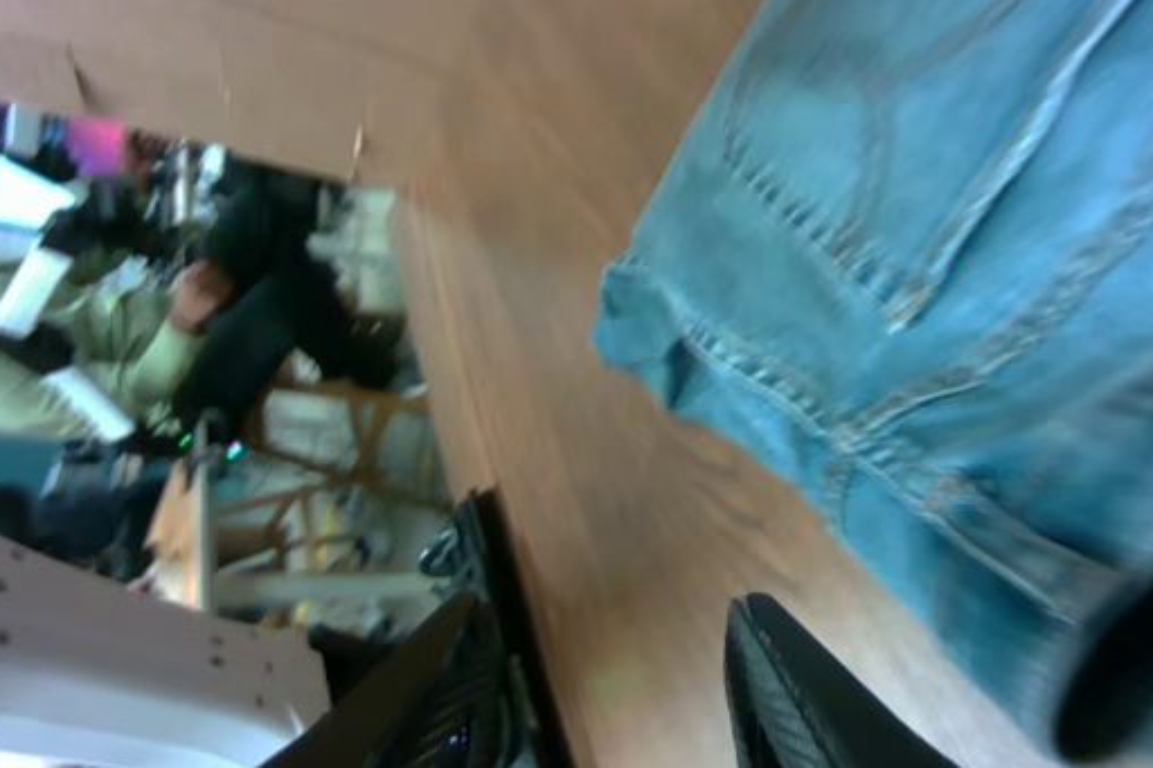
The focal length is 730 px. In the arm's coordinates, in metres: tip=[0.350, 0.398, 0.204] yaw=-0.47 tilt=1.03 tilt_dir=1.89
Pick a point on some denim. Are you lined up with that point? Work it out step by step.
Denim: at (967, 284)
Where the gripper would land if lowered straight down: (1039, 581)
Error right in the picture ≈ -0.014 m
Error up in the picture ≈ 0.084 m
Picture right, in the arm's axes = (cos(yaw), sin(yaw)) = (cos(-0.47), sin(-0.47)) = (0.892, -0.453)
Picture up, in the arm's axes = (-sin(yaw), cos(yaw)) = (0.453, 0.892)
Move = error right × picture right + error up × picture up = -0.014 × (0.892, -0.453) + 0.084 × (0.453, 0.892) = (0.026, 0.081) m
New position = tip + move = (0.350, 0.398) + (0.026, 0.081) = (0.376, 0.479) m
Distance to move = √(0.026² + 0.081²) = 0.085 m
Lined up (within 0.02 m)? 0.085 ≥ 0.02, so no
